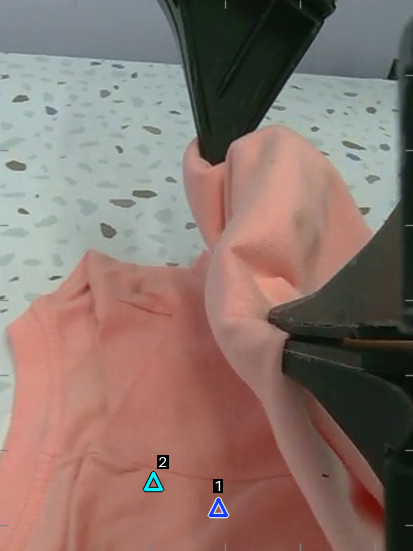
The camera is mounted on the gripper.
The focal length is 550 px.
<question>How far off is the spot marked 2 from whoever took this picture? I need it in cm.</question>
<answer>25.8</answer>
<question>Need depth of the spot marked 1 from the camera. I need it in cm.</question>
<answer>25.2</answer>
